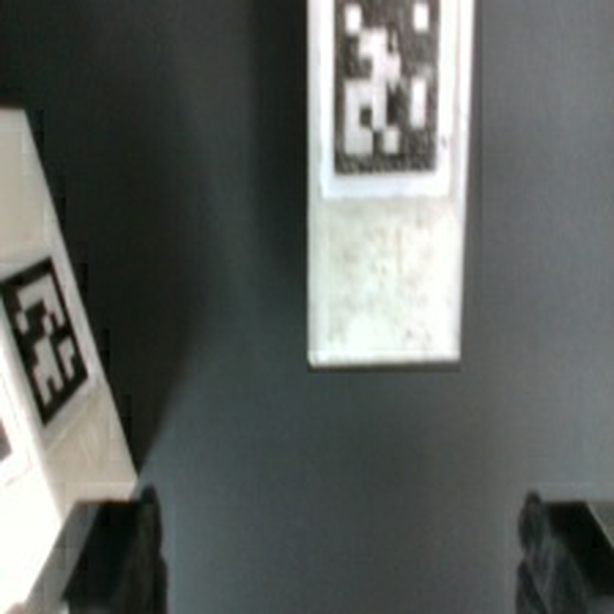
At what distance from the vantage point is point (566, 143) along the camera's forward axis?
0.365ft

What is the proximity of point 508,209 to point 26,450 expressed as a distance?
116mm

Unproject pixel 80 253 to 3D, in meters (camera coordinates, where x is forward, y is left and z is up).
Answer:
(0.113, 0.060, 0.007)

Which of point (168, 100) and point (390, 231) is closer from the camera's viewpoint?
point (390, 231)

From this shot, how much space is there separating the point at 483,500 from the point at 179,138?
0.100m

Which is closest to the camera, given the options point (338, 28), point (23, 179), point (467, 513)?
point (338, 28)

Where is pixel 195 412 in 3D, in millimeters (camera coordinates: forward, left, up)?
(119, 32, -17)

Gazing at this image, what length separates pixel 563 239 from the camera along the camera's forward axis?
0.375ft

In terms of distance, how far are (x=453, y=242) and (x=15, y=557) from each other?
0.098 meters

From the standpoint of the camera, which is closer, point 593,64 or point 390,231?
point 390,231

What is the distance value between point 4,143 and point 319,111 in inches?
2.90

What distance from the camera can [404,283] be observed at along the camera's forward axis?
8.5cm

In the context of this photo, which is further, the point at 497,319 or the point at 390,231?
the point at 497,319

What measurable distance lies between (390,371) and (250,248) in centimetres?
4.2

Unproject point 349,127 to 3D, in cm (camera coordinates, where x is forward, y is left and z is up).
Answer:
(8.1, -0.7, 1.8)

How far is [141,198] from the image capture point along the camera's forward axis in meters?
0.111

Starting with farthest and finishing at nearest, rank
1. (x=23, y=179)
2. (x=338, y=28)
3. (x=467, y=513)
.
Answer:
(x=467, y=513) → (x=23, y=179) → (x=338, y=28)

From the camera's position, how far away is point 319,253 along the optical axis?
8.4 centimetres

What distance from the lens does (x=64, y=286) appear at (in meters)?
0.108

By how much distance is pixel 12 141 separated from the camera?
0.332 ft

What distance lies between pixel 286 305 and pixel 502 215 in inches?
2.29

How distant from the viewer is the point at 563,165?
0.112 metres

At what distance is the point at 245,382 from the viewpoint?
0.118m
